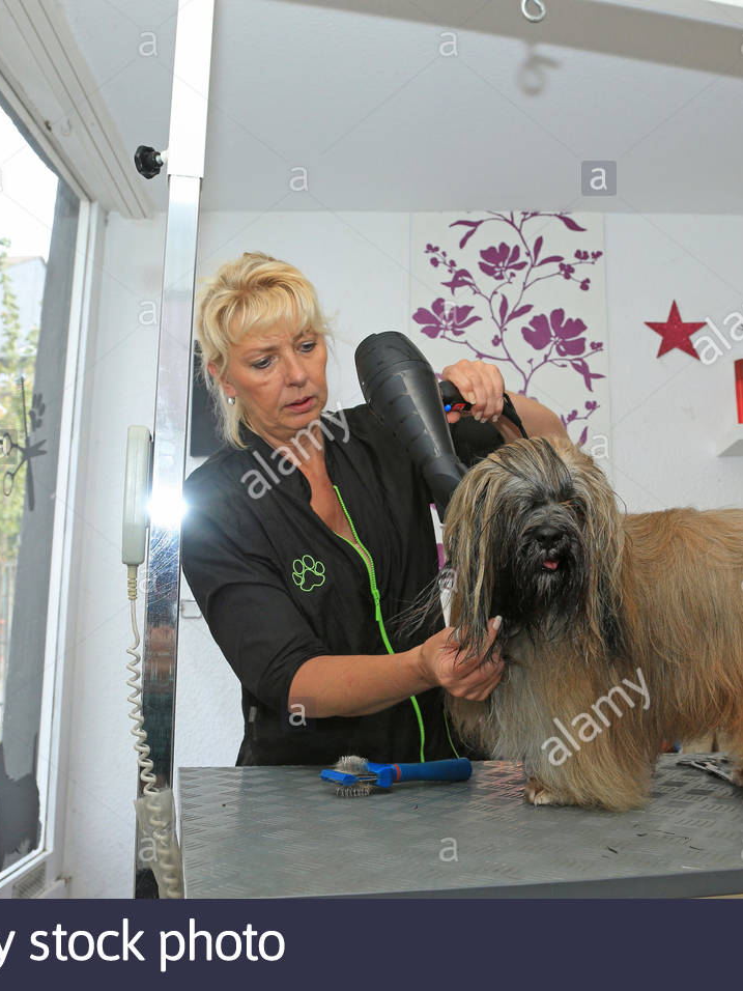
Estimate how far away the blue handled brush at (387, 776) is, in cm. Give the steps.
Opposite edges: (319, 775), (471, 775)
True size across the line of sight ≈ 28.0 cm
Size in pixels = 471 − 319 = 152 px
Focal length ≈ 890 px
Distance = focal length × true size / size in pixels = 890 × 28.0 / 152 = 163.9 cm
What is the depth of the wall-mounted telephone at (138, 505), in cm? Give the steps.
Opposite edges: (141, 425), (133, 567)
True size across the line of sight ≈ 20.5 cm
Size in pixels = √((141 − 133)² + (567 − 425)²) = 142 px
Distance = focal length × true size / size in pixels = 890 × 20.5 / 142 = 128.5 cm
